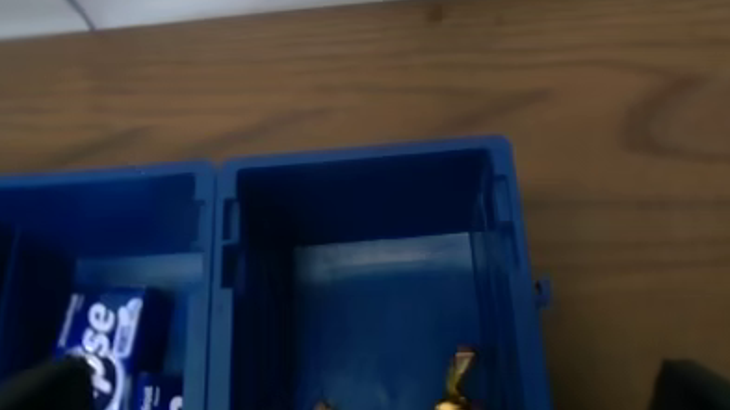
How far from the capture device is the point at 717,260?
0.869 feet

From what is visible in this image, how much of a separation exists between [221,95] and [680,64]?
23.6cm

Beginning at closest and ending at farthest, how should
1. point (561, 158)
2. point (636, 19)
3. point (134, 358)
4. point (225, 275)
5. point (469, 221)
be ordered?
point (225, 275) < point (134, 358) < point (469, 221) < point (561, 158) < point (636, 19)

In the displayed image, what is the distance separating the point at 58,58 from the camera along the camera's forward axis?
1.088 ft

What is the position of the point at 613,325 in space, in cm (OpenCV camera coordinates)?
(10.6, 5.1, 25.9)

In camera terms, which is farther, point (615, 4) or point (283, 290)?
point (615, 4)

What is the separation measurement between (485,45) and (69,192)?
210mm

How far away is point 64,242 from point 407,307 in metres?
0.15

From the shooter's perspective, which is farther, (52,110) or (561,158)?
(52,110)

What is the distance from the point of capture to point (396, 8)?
32.7 centimetres

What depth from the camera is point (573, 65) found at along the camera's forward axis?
30.6 centimetres

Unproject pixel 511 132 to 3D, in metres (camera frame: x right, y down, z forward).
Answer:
(0.072, -0.036, 0.295)

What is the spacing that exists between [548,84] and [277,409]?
7.87 inches

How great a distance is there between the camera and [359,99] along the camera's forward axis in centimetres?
30.8

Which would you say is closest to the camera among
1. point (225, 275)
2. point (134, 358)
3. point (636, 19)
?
point (225, 275)

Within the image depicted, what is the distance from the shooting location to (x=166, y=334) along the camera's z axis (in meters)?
0.27

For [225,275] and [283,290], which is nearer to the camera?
[225,275]

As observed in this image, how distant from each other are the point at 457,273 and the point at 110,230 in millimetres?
146

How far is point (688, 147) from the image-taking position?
28.5cm

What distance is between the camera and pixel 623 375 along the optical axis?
0.25 meters

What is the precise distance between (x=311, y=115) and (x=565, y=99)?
0.13 metres

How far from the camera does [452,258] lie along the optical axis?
269mm

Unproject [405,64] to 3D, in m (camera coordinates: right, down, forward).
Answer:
(0.021, -0.074, 0.314)
